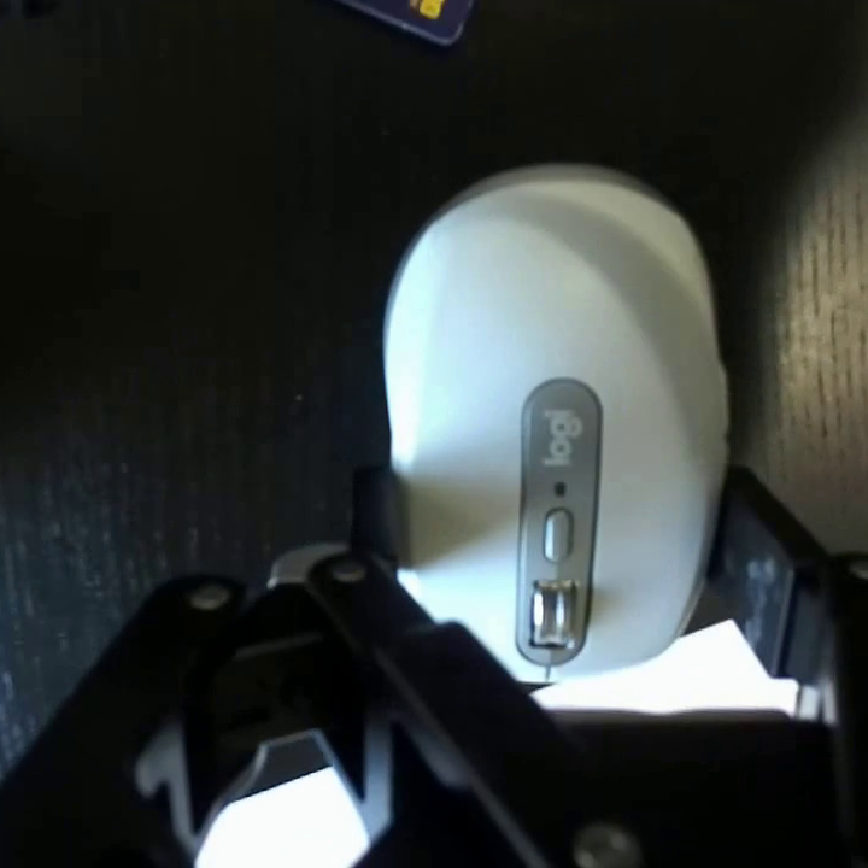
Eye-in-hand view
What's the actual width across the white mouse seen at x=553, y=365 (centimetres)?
6.1 cm.
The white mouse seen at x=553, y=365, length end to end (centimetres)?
9.4 cm.
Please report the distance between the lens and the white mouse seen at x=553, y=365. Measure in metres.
0.156 m.
